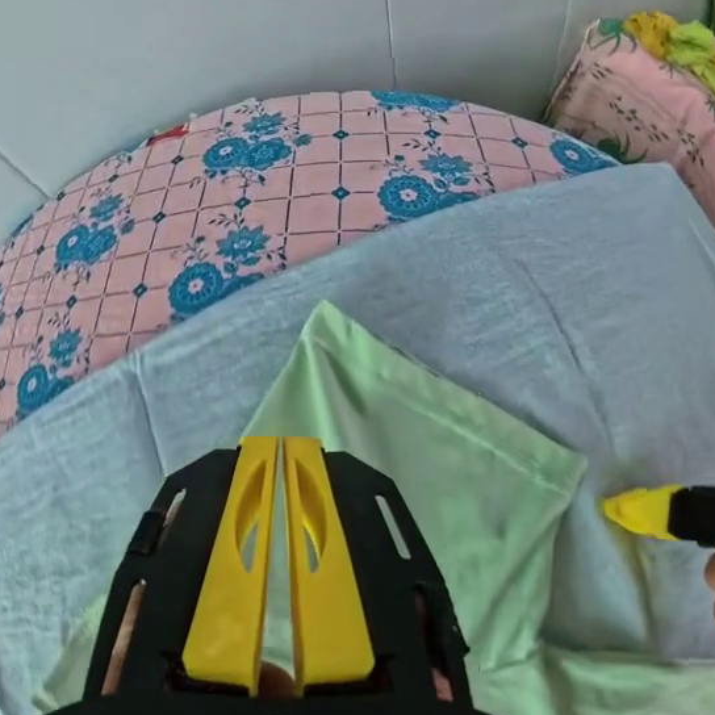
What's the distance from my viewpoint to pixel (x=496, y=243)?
Around 35 cm
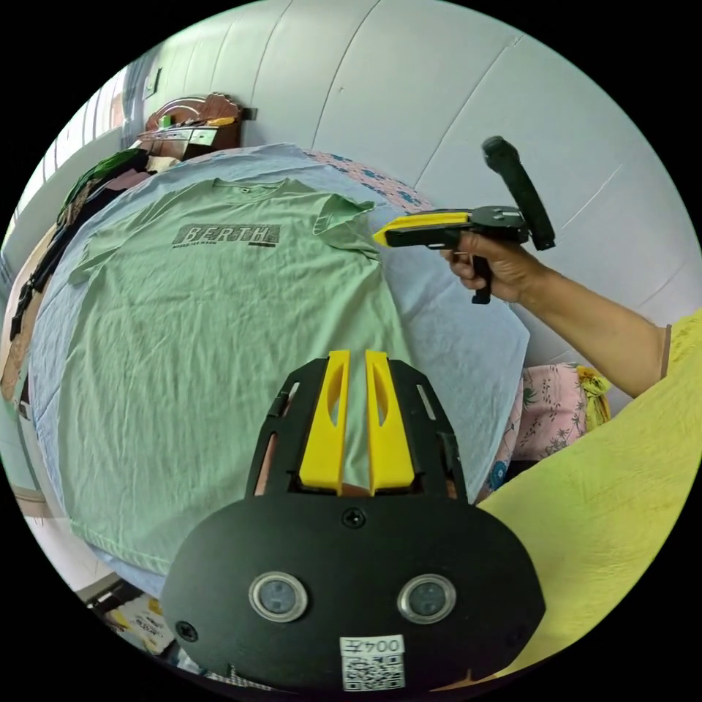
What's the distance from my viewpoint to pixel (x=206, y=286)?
Around 31 cm
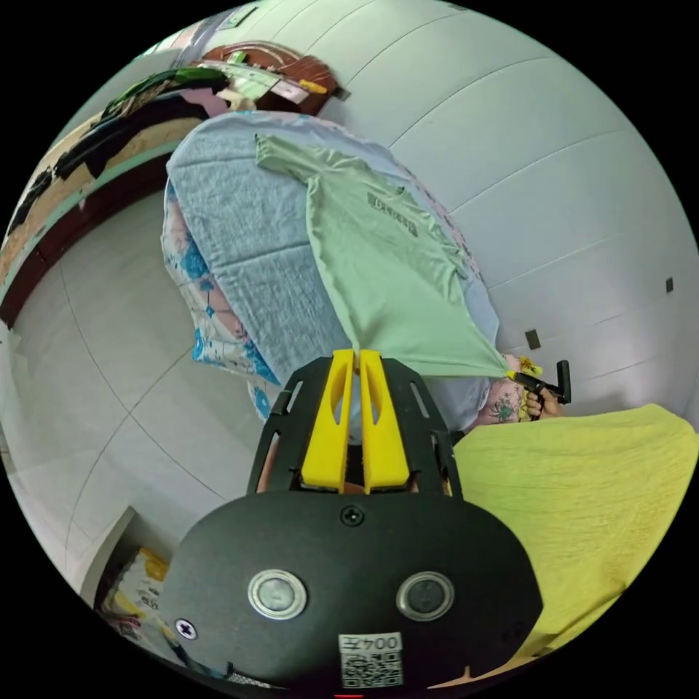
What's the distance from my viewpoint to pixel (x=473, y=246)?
Around 135 cm
